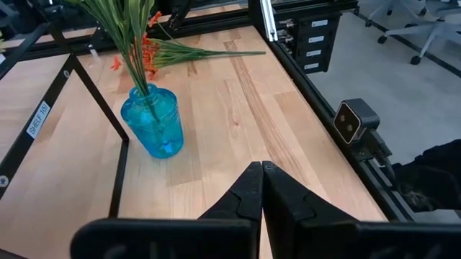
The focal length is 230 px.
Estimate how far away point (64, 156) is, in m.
0.353
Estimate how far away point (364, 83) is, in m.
1.789
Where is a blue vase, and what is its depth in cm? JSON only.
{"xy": [149, 111], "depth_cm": 28.1}
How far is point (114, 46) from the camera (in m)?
0.583
